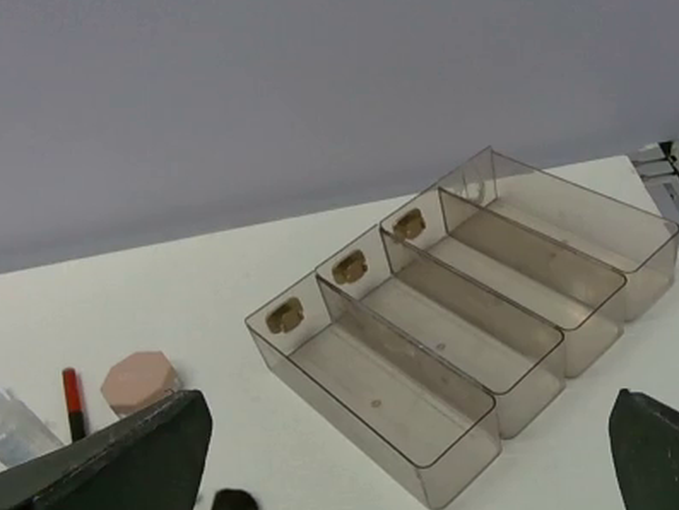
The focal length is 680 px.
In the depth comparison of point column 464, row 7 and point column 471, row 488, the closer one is point column 471, row 488.
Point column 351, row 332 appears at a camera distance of 24.7 inches.
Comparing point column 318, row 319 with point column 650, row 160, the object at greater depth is point column 650, row 160.
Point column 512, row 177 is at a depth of 27.3 inches.
